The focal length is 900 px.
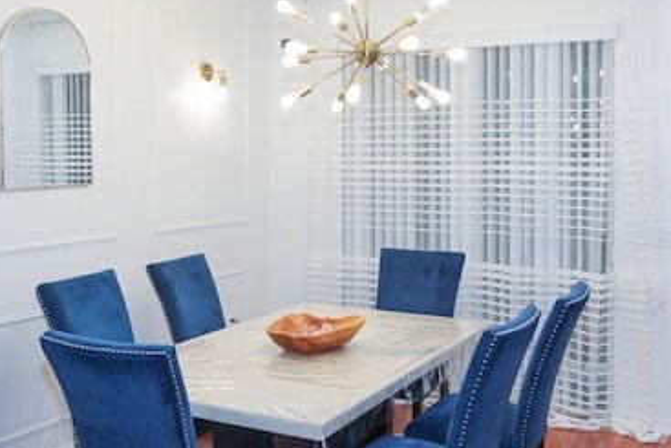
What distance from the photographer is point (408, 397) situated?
11.9 feet

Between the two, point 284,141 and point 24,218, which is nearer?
point 24,218

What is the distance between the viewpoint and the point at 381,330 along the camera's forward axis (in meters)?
3.74

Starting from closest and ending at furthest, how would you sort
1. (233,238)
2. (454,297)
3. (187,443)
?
(187,443), (454,297), (233,238)

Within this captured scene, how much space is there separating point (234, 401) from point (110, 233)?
76.8 inches

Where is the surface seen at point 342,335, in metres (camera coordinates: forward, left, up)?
(3.33, -0.03, -0.41)

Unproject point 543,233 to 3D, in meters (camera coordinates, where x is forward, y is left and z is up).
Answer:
(4.92, -1.12, -0.05)

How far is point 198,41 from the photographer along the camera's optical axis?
5.01 metres

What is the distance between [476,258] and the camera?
5.14m

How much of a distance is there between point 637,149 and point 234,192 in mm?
2262

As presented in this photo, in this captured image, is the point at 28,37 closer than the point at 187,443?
No

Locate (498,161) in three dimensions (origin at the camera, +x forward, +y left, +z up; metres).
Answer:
(5.03, -0.90, 0.34)

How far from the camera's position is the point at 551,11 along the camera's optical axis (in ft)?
16.0

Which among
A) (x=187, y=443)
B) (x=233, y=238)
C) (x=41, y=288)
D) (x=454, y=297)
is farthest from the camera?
(x=233, y=238)

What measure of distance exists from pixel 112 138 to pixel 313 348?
1.75 m

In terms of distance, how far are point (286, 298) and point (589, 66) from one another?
228 centimetres

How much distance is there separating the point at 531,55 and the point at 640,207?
1009 millimetres

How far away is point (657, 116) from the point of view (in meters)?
4.67

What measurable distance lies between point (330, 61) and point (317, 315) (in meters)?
2.07

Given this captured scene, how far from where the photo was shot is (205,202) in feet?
16.8

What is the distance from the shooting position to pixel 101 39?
14.1 feet

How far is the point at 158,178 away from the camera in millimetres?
4714

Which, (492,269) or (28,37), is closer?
(28,37)
